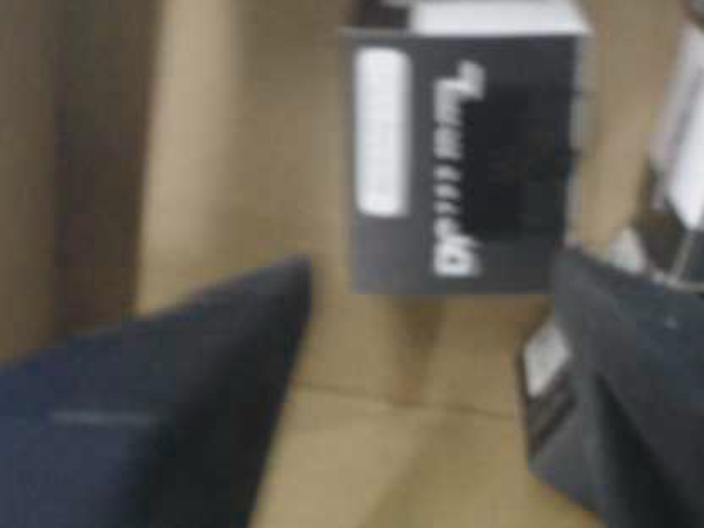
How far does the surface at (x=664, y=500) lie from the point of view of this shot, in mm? 119mm
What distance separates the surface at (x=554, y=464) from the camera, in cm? 25.2cm
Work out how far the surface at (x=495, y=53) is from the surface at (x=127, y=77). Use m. 0.105m
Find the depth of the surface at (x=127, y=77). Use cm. 27.5cm
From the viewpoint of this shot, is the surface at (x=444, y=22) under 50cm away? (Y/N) Y
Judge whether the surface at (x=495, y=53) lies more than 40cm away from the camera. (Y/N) N
